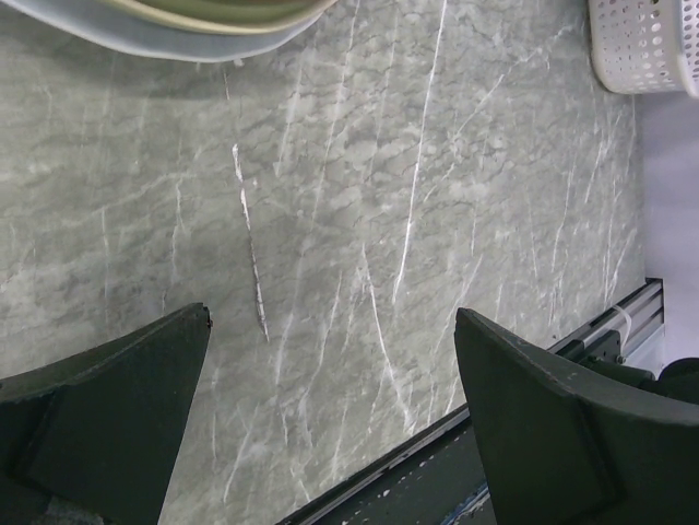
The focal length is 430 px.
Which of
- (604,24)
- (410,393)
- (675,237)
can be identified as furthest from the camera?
(675,237)

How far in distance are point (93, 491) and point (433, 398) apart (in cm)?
27.5

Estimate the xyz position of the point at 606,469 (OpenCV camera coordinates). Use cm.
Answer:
(3.8, 3.0, 6.2)

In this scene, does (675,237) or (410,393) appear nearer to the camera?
(410,393)

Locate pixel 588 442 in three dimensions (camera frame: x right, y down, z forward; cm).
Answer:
(3.8, 2.8, 6.6)

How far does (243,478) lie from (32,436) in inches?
7.31

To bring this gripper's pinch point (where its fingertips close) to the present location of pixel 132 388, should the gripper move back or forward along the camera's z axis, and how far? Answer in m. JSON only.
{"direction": "back", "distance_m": 0.051}

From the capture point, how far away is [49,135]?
0.556 feet

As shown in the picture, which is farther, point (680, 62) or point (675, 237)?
point (675, 237)

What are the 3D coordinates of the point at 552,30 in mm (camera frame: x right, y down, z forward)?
(199, -229, 412)

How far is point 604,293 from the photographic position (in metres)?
0.523

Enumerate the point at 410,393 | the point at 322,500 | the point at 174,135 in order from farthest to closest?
the point at 410,393, the point at 322,500, the point at 174,135

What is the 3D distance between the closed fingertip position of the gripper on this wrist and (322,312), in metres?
0.110

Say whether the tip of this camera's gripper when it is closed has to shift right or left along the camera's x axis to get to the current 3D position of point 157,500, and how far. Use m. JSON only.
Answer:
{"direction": "left", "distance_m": 0.045}

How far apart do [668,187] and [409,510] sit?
588 mm

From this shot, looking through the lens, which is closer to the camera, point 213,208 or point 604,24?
point 213,208

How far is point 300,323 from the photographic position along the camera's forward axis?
24.8cm

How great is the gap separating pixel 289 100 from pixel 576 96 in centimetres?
35.8

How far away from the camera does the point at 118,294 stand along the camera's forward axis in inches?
7.41

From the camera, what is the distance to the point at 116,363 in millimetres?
92

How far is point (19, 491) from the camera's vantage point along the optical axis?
67 mm

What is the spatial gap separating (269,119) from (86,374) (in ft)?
0.577

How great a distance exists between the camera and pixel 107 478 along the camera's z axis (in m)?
0.089

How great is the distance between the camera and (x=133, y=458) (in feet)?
0.325

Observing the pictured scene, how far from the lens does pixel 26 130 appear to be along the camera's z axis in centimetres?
16.5

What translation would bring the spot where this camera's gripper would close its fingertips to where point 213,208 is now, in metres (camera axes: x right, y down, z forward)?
(-0.061, -0.046, 0.064)

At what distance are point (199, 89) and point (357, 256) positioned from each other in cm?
13.0
